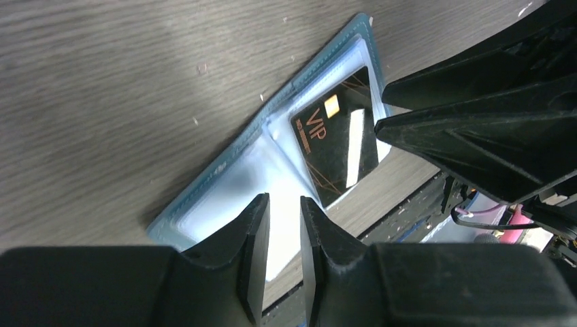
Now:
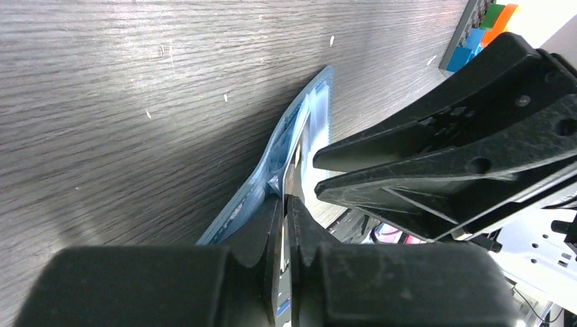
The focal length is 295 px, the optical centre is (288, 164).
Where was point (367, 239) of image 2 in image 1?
[448, 219]
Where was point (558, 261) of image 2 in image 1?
out of view
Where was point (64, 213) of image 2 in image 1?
[146, 200]
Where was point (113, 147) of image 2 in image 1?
[173, 149]
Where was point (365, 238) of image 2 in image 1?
[447, 217]
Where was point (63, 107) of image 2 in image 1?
[133, 125]
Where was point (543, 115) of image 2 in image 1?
out of view
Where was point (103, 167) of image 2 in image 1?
[168, 165]
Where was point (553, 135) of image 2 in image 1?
out of view
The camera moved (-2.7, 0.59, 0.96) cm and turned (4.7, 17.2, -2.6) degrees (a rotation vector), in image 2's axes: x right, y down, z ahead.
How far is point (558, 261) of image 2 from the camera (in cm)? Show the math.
In image 1: out of view, so can't triangulate
Depth ≈ 33.9 cm
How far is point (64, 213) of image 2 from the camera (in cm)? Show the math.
In image 1: (146, 200)
Lens distortion: small
With the camera's turn undone = (146, 200) rotated by (-4.7, -17.2, 2.6) degrees = (8, 226)
Shift in x = 8 − 64 = -56 px
Pixels from centre = 8 − 288 = -280 px
Depth = (focal length × move right − pixels from centre × move ahead) / shift = (295 × (-2.7) − (-280) × 0.96) / (-56) = (-796.5 − (-268.8)) / (-56) = -527.7 / (-56) = 9.4 cm
